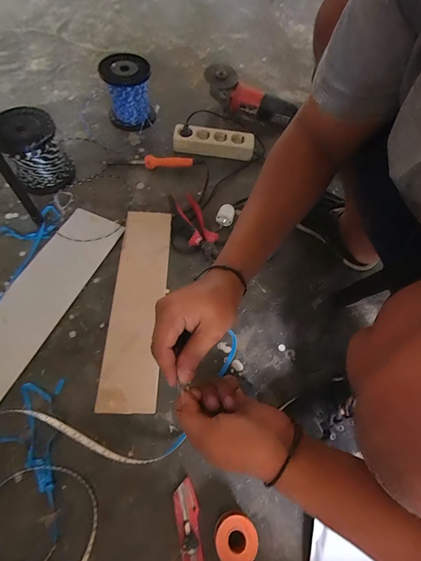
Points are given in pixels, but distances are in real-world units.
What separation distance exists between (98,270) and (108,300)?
2.61 inches

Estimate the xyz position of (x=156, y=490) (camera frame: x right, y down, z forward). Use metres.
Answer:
(-0.081, 0.312, 0.436)

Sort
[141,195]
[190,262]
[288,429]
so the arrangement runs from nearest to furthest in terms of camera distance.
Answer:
[288,429], [190,262], [141,195]

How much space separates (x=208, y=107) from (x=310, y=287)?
0.57 meters

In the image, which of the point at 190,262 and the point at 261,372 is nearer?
the point at 261,372

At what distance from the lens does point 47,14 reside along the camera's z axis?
3.409 feet

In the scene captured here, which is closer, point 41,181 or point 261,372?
point 261,372

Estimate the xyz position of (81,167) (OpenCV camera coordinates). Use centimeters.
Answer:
(-30.5, -26.7, 69.3)

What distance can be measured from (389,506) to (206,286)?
9.12 inches

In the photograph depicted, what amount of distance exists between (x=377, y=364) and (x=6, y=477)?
0.52 metres

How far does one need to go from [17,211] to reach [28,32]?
0.81m

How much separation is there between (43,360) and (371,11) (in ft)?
1.98

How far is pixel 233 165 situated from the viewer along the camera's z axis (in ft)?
2.41

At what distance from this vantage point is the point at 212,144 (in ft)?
2.45

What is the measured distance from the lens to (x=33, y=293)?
548mm

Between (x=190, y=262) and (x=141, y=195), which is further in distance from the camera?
(x=141, y=195)

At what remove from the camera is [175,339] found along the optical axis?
0.28 metres

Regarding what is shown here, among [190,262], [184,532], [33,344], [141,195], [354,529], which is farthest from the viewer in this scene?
[141,195]

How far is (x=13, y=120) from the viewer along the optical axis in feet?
1.87

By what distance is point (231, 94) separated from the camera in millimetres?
788

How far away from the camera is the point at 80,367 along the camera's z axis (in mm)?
509

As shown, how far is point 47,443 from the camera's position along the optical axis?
44.8cm

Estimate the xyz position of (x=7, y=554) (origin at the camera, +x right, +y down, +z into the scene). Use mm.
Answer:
(-269, 363, 388)
